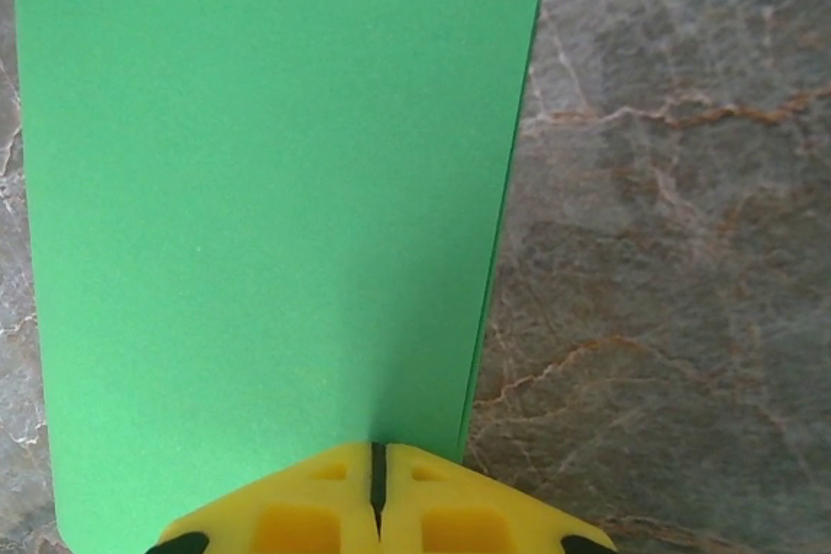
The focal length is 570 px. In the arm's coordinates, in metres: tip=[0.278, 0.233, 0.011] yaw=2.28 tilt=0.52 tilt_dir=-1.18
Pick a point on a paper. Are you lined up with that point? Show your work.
Paper: at (266, 205)
Spot straight below the gripper: (388, 471)
Error right in the image ≈ -0.021 m
Error up in the image ≈ 0.043 m
Image right, in the arm's axes = (cos(yaw), sin(yaw)) = (cos(2.28), sin(2.28)) = (-0.651, 0.759)
Image up, in the arm's axes = (-sin(yaw), cos(yaw)) = (-0.759, -0.651)
Move = error right × image right + error up × image up = -0.021 × (-0.651, 0.759) + 0.043 × (-0.759, -0.651) = (-0.019, -0.044) m
New position = tip + move = (0.278, 0.233) + (-0.019, -0.044) = (0.259, 0.189) m
Length of the move = √((-0.019)² + (-0.044)²) = 0.048 m
Lined up (within 0.02 m)? 0.048 ≥ 0.02, so no
